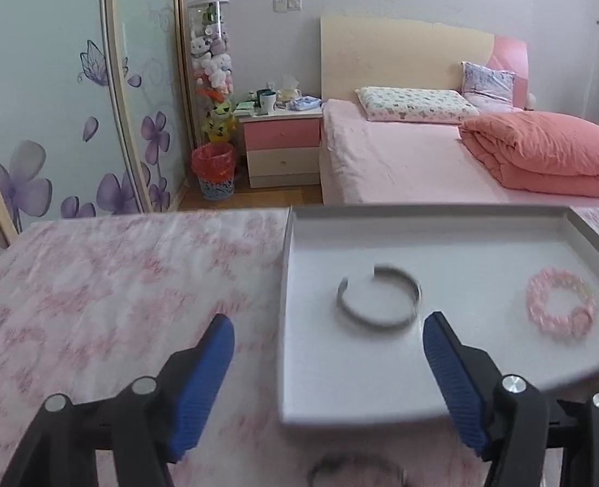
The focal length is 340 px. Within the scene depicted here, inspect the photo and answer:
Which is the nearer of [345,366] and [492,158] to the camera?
[345,366]

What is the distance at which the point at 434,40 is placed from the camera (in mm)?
1704

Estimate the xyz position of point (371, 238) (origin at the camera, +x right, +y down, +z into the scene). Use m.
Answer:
(0.069, -0.005, 0.313)

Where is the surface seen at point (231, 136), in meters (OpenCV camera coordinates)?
(-0.419, -0.645, 1.926)

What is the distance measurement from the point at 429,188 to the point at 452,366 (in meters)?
1.063

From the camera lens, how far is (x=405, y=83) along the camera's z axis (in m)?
1.869

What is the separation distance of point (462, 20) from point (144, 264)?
2352 mm

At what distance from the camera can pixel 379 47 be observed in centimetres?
175.7

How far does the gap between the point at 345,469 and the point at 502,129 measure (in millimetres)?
1269

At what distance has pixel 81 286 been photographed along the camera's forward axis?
28.1 cm

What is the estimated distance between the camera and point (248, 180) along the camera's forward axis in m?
2.048

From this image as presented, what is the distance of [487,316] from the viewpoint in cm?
22.8

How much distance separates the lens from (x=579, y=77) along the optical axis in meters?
1.764

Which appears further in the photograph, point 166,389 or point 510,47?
point 510,47

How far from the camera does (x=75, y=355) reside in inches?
8.43

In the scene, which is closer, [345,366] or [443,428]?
[443,428]

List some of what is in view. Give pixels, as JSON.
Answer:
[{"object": "open silver cuff bangle", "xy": [379, 298]}]

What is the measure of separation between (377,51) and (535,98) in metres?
1.350
